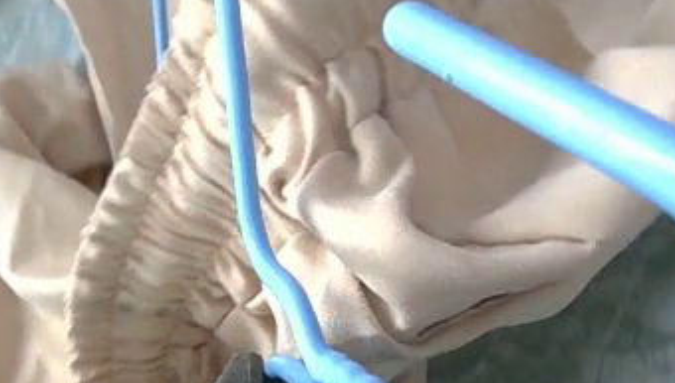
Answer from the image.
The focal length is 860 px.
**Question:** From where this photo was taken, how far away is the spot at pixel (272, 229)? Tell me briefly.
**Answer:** Looks like 18.6 centimeters.

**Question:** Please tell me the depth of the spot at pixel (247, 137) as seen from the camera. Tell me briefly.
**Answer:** Approximately 17.7 centimeters.

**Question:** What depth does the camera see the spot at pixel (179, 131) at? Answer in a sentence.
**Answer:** It's 20.4 centimeters away.

